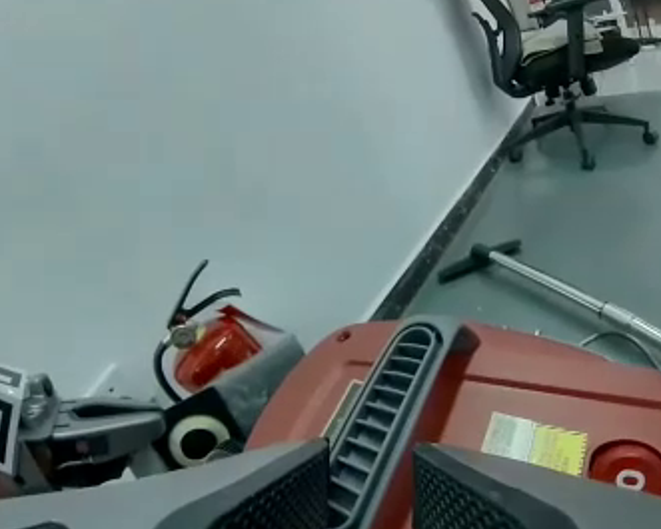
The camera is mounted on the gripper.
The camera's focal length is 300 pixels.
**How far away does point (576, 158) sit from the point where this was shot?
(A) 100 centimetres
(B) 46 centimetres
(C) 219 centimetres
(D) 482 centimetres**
(A) 100 centimetres

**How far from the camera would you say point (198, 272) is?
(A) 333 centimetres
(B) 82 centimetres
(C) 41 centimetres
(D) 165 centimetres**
(C) 41 centimetres

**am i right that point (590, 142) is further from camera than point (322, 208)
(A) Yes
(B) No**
(A) Yes

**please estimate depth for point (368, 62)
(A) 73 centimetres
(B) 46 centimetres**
(A) 73 centimetres

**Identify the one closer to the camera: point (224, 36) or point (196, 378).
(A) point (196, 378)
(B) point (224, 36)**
(A) point (196, 378)

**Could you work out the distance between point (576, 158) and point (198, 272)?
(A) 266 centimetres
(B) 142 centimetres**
(B) 142 centimetres

